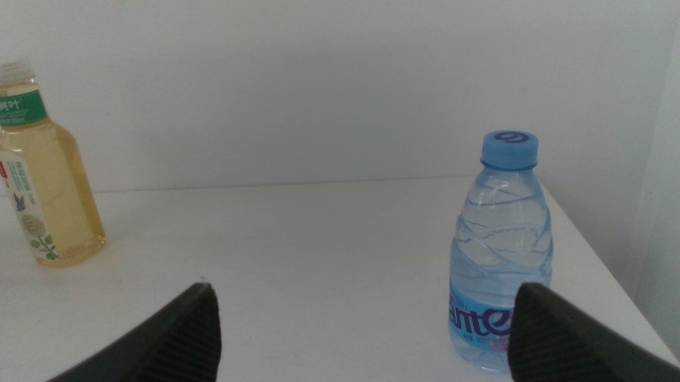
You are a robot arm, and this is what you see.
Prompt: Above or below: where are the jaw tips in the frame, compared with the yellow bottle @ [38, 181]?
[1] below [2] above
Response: 1

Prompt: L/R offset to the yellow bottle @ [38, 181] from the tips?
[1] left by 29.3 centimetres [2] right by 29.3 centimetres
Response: 1

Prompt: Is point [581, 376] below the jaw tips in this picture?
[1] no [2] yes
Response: 2

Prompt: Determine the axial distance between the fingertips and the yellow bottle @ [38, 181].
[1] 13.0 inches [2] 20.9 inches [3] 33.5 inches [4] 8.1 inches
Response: 1

